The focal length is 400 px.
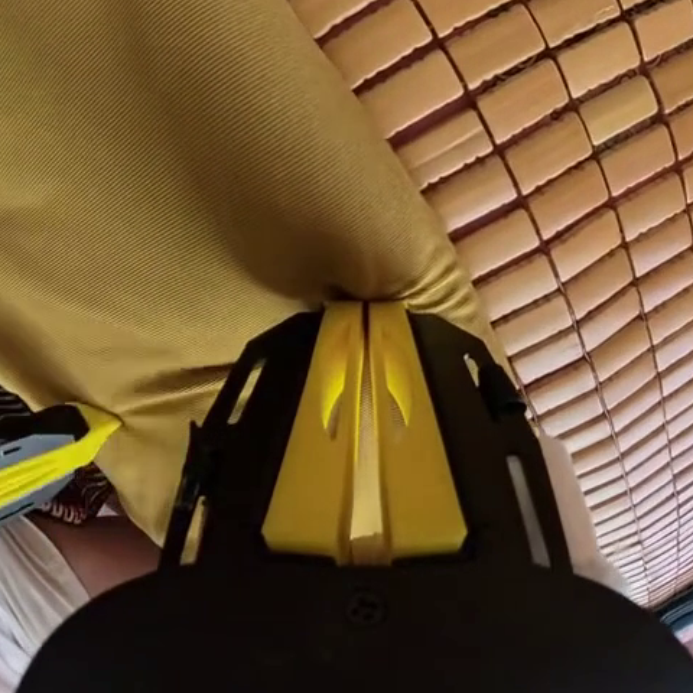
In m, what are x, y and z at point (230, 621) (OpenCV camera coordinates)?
(-0.016, 0.038, 0.048)

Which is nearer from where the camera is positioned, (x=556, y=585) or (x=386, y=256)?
(x=556, y=585)

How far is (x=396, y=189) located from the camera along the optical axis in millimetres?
115

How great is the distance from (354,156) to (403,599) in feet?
0.35

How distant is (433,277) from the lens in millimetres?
131

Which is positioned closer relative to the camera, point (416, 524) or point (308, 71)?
point (416, 524)

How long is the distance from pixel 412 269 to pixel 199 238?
0.07m

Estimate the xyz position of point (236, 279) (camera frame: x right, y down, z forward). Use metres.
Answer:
(-0.037, -0.022, 0.131)

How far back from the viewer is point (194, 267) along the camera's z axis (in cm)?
13.0

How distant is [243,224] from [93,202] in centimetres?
5.6

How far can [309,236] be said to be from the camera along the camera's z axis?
11.8 cm

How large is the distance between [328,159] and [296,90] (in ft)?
0.07

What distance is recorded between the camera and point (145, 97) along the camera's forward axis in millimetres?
97

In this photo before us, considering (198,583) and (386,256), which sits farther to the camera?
(386,256)

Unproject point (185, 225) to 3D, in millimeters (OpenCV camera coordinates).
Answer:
(-53, -38, 121)

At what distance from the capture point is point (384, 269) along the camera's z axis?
0.12 meters

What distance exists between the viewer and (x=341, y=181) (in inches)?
4.31

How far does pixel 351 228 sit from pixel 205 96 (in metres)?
0.06

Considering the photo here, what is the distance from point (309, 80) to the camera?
0.319 ft

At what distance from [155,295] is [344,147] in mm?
85

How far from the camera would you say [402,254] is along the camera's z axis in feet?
0.40
